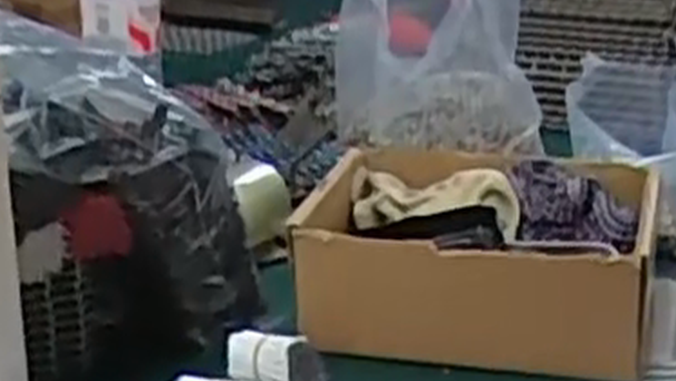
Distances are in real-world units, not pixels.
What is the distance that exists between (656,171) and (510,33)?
0.143 meters

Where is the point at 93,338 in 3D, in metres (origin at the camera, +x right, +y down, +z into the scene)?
(-0.153, 0.093, 0.764)

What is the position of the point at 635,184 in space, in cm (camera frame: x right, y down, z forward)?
(20.1, -0.4, 79.9)

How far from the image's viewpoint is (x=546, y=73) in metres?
1.278

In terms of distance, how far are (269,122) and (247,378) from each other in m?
0.530

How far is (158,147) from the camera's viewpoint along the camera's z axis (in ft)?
2.230

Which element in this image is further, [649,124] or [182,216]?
[649,124]

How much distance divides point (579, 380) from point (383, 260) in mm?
137

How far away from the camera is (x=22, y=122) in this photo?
631mm

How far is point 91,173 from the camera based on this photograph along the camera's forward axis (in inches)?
26.01

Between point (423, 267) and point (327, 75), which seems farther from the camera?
point (327, 75)

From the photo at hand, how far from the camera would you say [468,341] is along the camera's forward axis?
71.6 centimetres

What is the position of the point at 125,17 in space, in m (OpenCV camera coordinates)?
(-0.179, -0.147, 1.038)

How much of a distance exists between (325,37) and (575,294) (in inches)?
27.50

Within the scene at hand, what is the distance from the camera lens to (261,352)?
27.36 inches

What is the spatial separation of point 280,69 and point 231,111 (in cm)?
14.7

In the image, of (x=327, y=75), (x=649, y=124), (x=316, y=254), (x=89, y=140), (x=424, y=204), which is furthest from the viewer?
(x=327, y=75)

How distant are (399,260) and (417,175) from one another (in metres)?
0.143

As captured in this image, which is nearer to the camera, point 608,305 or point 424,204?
point 608,305

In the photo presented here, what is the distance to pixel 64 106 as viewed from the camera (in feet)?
2.122

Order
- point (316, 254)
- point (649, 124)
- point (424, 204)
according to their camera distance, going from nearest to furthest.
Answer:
1. point (316, 254)
2. point (424, 204)
3. point (649, 124)

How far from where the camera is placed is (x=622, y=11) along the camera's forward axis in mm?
1319

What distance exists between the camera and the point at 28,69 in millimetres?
629
